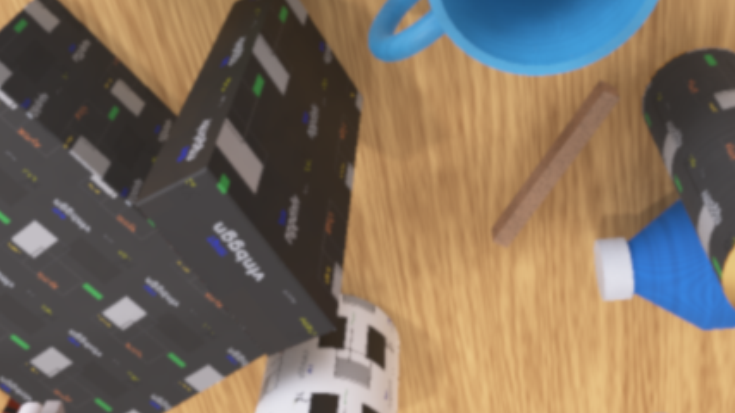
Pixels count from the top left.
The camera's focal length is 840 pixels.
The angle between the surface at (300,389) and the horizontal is 90 deg.
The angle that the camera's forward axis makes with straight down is 35 deg.
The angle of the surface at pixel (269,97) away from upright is 0 deg.
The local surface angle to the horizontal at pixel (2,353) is 0 deg.
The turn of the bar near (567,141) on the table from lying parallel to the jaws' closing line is 65 deg.
